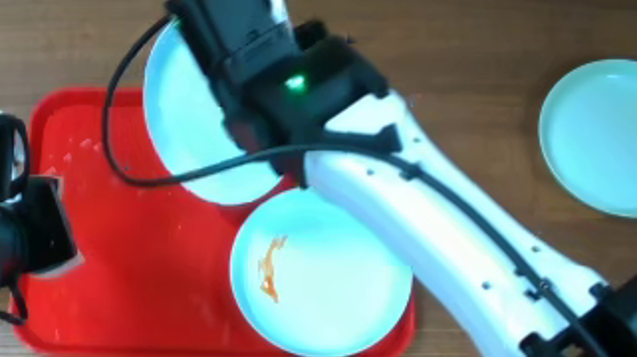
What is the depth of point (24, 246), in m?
0.684
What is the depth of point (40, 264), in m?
0.721
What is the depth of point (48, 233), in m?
0.717
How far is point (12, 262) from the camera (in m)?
0.668
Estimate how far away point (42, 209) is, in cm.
71.5
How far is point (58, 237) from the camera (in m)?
0.716
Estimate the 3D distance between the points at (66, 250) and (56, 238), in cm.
1.2
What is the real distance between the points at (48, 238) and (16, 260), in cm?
5.0
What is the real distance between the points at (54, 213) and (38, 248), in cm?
3.1
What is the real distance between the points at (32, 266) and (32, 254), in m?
0.018
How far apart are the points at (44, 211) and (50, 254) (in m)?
0.035
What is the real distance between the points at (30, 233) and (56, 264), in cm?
3.6
